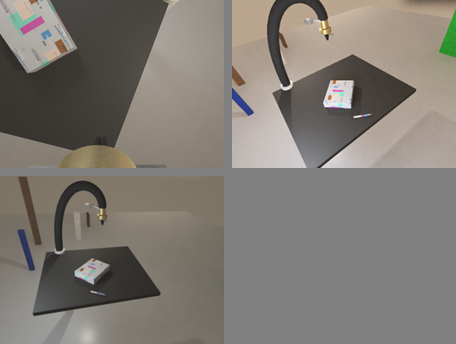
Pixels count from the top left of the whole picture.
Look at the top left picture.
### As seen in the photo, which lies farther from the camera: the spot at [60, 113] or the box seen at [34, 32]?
My answer is the spot at [60, 113].

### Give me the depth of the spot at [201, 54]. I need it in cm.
Somewhere near 123.3 centimeters.

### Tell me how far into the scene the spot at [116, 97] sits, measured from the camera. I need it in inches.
Roughly 16.8 inches from the viewpoint.

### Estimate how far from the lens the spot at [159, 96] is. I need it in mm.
The spot at [159, 96] sits about 1325 millimeters away.

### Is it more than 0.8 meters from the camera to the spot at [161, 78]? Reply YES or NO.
YES

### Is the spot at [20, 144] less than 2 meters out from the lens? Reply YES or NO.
YES

